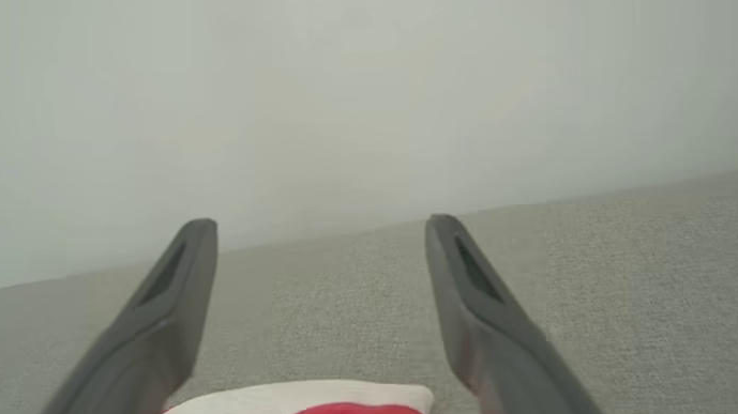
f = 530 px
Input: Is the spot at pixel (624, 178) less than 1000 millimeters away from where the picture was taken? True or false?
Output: True.
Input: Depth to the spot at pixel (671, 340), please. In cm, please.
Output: 25.0 centimeters.
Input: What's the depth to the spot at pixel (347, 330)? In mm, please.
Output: 319 millimeters.
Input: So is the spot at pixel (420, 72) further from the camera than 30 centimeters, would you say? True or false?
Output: True.
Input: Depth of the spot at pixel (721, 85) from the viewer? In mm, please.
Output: 477 millimeters.
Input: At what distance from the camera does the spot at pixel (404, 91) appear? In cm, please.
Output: 52.9 centimeters.
